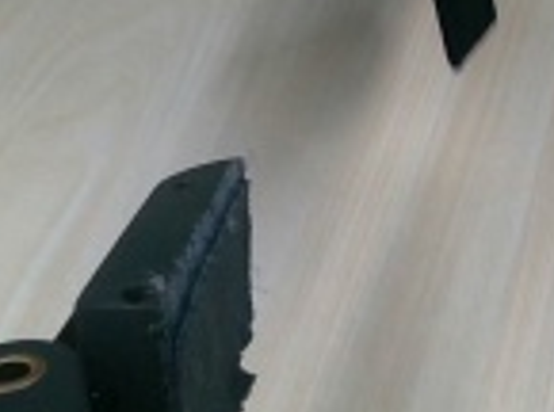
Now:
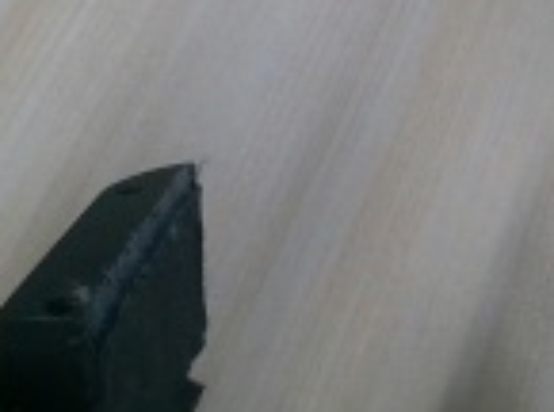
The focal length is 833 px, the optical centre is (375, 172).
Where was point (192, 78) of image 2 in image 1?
hidden
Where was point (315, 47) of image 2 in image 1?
[283, 335]
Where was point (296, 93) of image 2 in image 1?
[268, 377]
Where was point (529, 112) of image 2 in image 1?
[456, 390]
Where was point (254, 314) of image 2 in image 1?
out of view
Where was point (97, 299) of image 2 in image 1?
on the gripper
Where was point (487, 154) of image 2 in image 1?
out of view
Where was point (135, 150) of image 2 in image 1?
out of view
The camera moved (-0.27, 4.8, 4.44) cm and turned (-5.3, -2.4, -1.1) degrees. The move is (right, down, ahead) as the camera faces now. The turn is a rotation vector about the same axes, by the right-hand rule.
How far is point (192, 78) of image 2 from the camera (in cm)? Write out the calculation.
Match in image 1: hidden, so can't triangulate
Depth by eye: about 17.2 cm
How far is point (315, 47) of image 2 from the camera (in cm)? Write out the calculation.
Match in image 1: (283, 335)
Lens distortion: small
Corrected for the turn = (283, 335) rotated by (5.3, 2.4, 1.1) degrees = (317, 254)
Disparity in y = 254 - 47 = 207 px
Pixels from centre = 254 - 172 = 82 px
Depth = (focal length * move down - pixels from centre * move ahead) / disparity = (833 * 4.8 - 82 * 4.44) / 207 = (3998.4 - 364.08) / 207 = 3634.32 / 207 = 17.6 cm
